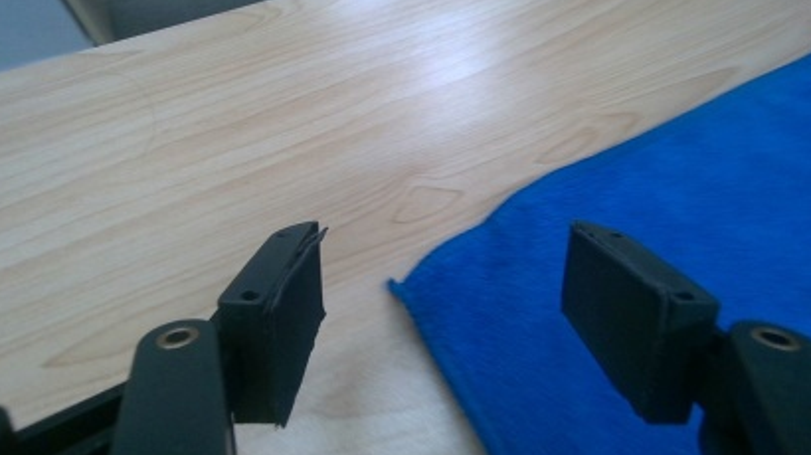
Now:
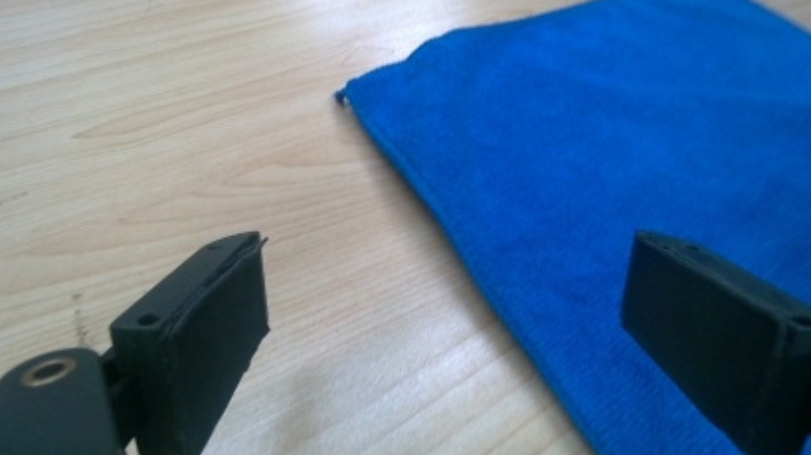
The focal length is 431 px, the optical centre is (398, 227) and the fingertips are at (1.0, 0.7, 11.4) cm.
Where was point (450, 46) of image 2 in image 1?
[544, 198]
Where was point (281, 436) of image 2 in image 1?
out of view
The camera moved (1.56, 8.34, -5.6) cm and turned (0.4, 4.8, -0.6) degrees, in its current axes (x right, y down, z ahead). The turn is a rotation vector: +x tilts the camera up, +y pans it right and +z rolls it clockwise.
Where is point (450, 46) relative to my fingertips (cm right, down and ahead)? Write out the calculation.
Match in image 1: (544, 198)
Lens distortion: small
Corrected for the turn = (544, 198) rotated by (-0.4, -4.8, 0.6) degrees = (505, 203)
Parallax in y = 203 - 46 = 157 px
Pixels from centre = 203 - 227 = -24 px
Depth = (focal length · move down - pixels from centre · move ahead) / parallax = (431 · 8.34 - (-24) · (-5.6)) / 157 = (3594.54 - 134.4) / 157 = 3460.14 / 157 = 22.0 cm
Right of the camera = (x - centre x) · depth / focal length = (450 - 398) · 22.0 / 431 = 2.7 cm
Down from the camera = (y - centre y) · depth / focal length = (46 - 227) · 22.0 / 431 = -9.2 cm
Offset = (right, down, depth) - fingertips = (2.7, -9.2, 22.0) - (1.0, 0.7, 11.4) = (1.7, -9.9, 10.6) cm
Between the fingers? no
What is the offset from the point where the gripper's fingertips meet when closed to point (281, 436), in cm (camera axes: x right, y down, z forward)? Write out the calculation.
Match in image 1: out of view, so can't triangulate
Depth ≈ 12.4 cm
Right of the camera = (x - centre x) · depth / focal length = (281 - 398) · 12.4 / 431 = -3.4 cm
Down from the camera = (y - centre y) · depth / focal length = (436 - 227) · 12.4 / 431 = 6.0 cm
Offset = (right, down, depth) - fingertips = (-3.4, 6.0, 12.4) - (1.0, 0.7, 11.4) = (-4.4, 5.3, 1.0) cm
Between the fingers? no
